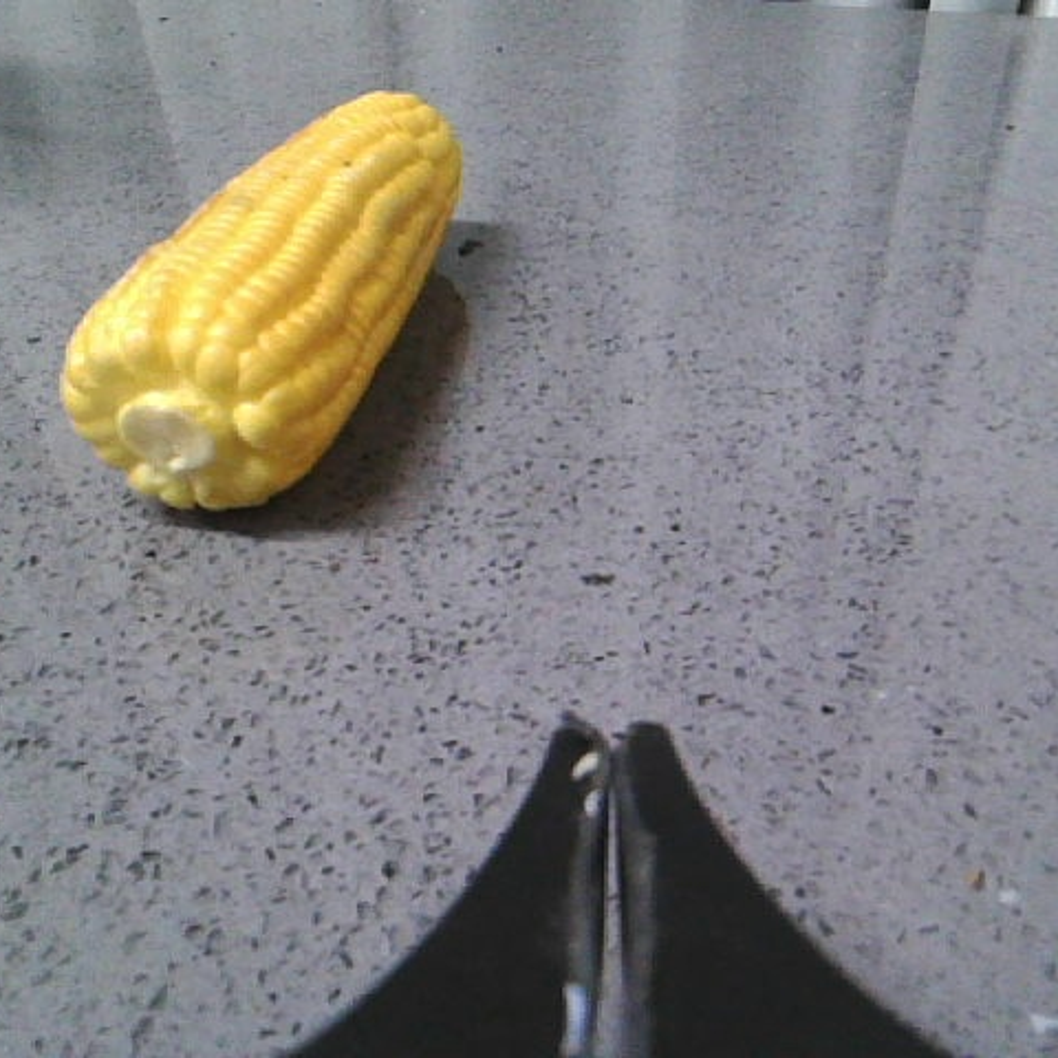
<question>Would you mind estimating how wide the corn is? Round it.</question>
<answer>The width across the corn works out to 2in.</answer>
